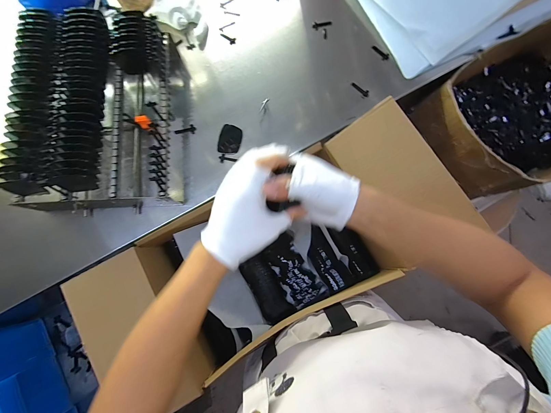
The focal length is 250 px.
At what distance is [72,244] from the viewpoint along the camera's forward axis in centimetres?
61.1

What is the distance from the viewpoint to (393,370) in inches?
7.38

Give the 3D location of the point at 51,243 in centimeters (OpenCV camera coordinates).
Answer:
(-51.6, 8.6, 57.2)

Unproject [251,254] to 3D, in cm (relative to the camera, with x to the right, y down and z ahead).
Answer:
(-2.7, 5.5, 28.5)

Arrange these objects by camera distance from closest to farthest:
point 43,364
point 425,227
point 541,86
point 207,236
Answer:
1. point 207,236
2. point 425,227
3. point 43,364
4. point 541,86

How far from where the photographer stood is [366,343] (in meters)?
0.216

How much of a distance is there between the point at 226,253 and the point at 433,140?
54.5cm

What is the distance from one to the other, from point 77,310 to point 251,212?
0.359m

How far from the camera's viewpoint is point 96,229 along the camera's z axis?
2.182 ft

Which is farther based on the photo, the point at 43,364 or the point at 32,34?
the point at 43,364

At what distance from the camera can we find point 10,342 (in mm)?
440

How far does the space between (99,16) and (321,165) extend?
452 millimetres

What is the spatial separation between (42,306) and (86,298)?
0.761 ft

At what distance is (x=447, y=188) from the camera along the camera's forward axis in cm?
38.5

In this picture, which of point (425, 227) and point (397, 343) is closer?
point (397, 343)

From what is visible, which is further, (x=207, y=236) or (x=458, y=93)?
(x=458, y=93)

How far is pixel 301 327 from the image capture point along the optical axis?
1.309 ft

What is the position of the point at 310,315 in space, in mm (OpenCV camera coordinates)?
(60, 186, 424)

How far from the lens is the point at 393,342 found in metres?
0.212

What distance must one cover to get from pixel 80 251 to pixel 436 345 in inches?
29.61

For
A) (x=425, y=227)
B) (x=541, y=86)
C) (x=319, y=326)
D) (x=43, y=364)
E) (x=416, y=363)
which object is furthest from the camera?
(x=541, y=86)

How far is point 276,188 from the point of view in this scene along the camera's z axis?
0.850 ft

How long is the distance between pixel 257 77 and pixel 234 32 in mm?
124
